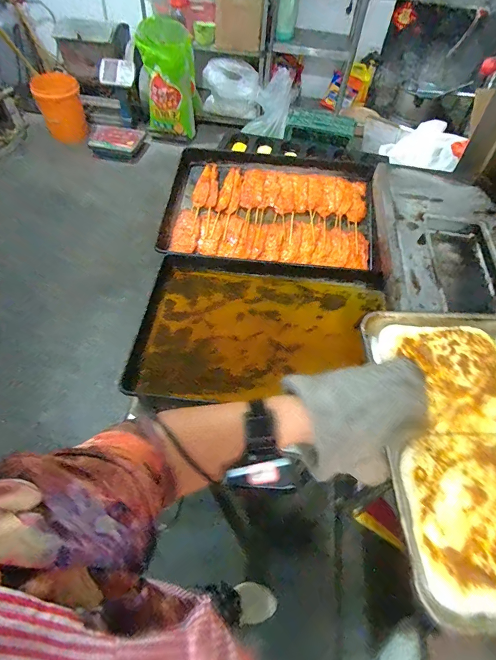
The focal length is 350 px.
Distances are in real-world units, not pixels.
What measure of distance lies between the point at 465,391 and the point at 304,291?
1.519ft

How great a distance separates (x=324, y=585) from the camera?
43.72 inches

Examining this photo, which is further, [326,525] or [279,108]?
[279,108]

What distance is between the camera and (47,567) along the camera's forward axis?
175 millimetres

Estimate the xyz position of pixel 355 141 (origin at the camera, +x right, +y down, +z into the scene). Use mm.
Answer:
(528, -926, 1740)

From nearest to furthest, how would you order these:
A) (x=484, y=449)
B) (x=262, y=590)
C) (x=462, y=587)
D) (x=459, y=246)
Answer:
(x=462, y=587) → (x=484, y=449) → (x=459, y=246) → (x=262, y=590)

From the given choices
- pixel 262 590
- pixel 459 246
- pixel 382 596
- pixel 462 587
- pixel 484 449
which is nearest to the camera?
pixel 462 587

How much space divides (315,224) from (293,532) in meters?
1.00

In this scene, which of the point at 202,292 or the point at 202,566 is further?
the point at 202,566

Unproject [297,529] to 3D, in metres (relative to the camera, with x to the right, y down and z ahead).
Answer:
(0.167, 0.670, 1.190)

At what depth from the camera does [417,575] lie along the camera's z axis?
14.86 inches

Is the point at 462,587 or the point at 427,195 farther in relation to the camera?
the point at 427,195

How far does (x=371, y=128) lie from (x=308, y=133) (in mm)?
304

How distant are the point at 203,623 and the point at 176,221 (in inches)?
37.19

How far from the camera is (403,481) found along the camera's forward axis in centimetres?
44.1

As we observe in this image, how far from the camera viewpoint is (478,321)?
58.6 centimetres

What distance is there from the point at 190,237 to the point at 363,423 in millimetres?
766

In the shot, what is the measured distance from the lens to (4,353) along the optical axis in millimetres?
1557

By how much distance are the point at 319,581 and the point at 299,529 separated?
15.3 cm

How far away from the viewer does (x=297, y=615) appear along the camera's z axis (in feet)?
3.62

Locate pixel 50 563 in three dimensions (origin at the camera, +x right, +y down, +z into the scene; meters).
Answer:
(-0.099, 0.116, 0.177)

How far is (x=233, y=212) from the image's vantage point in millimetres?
1041

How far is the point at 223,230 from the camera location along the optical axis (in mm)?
1003
